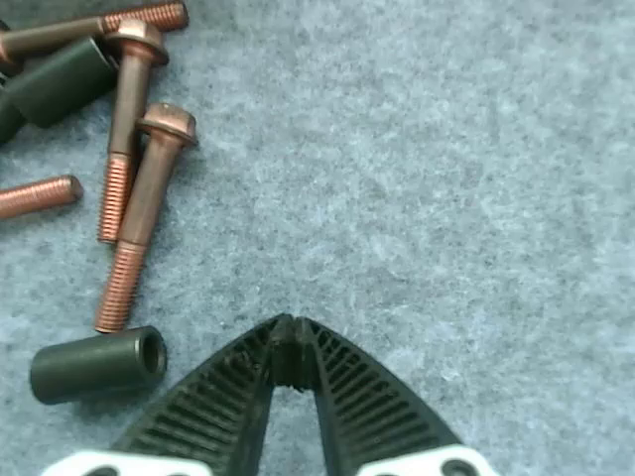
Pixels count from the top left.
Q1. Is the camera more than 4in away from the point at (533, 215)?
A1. yes

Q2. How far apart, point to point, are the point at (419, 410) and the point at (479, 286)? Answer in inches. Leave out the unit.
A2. 2.3

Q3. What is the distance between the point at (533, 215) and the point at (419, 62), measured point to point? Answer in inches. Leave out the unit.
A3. 2.5

